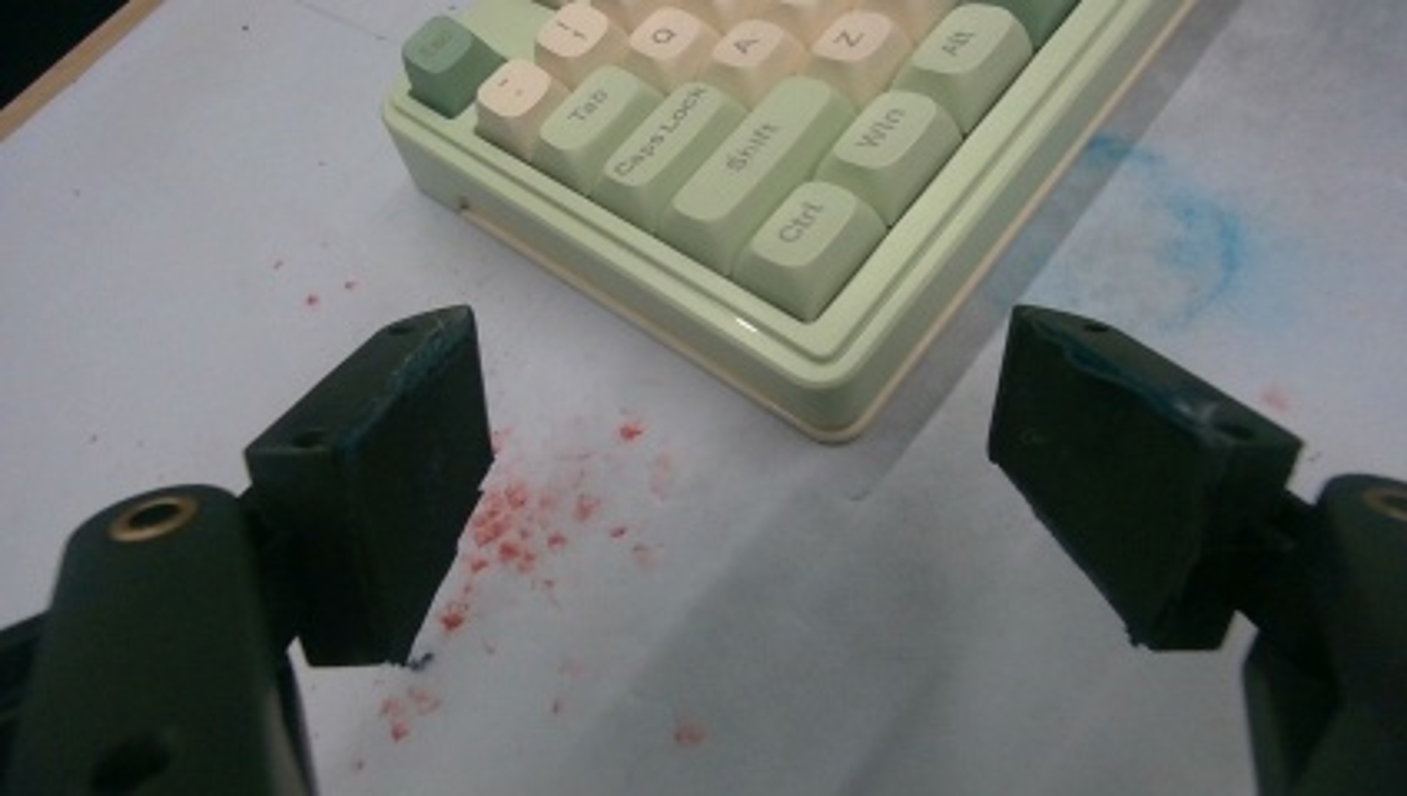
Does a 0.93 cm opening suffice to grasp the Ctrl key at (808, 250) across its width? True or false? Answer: False.
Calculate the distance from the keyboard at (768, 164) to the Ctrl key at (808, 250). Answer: 2.1 cm.
